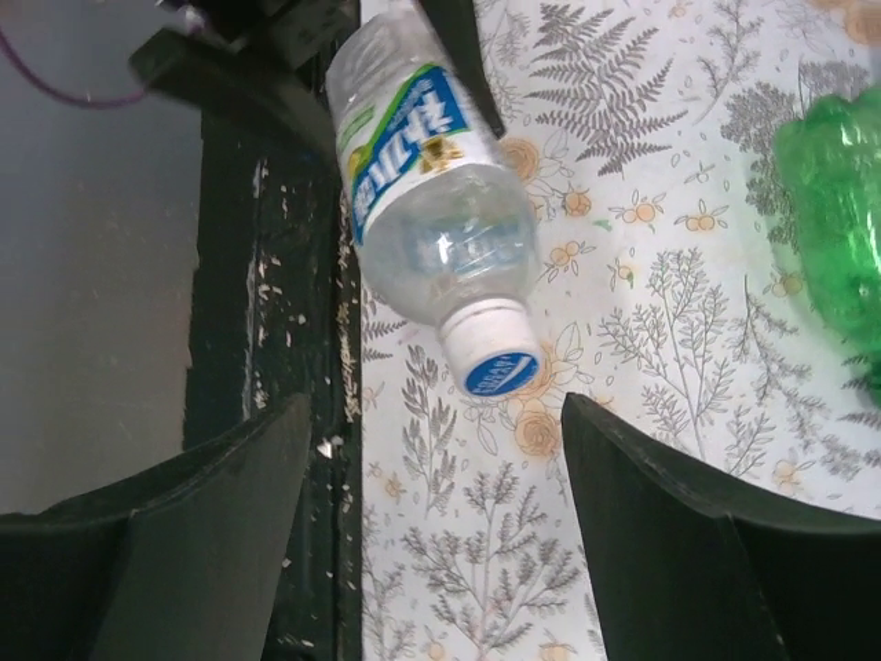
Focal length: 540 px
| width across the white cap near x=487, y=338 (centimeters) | 2.9 |
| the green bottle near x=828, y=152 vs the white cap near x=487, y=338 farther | green bottle |
